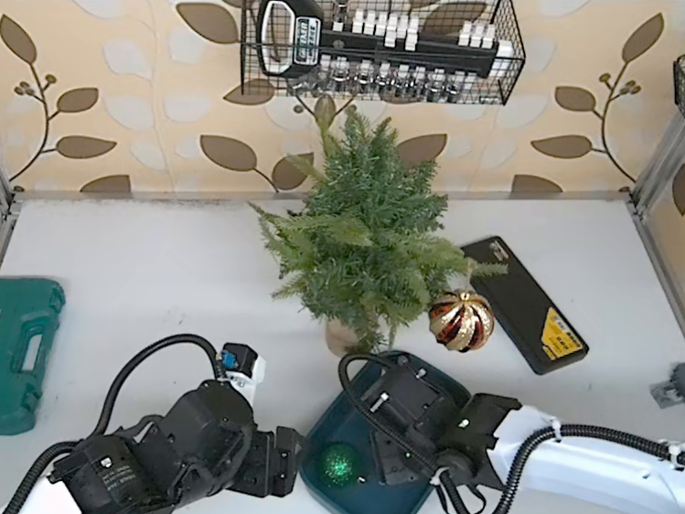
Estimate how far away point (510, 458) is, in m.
0.582
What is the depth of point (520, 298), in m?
1.073
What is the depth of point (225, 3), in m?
0.978
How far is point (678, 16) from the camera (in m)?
0.995
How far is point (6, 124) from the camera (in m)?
1.158
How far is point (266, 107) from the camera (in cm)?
112.2
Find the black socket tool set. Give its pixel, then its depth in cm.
(301, 35), 86.0 cm
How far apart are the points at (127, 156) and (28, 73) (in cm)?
21.7
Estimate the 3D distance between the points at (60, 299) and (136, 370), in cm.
40.0
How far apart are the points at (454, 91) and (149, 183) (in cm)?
59.5
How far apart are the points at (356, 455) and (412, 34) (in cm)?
54.5
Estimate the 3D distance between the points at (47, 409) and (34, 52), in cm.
54.7
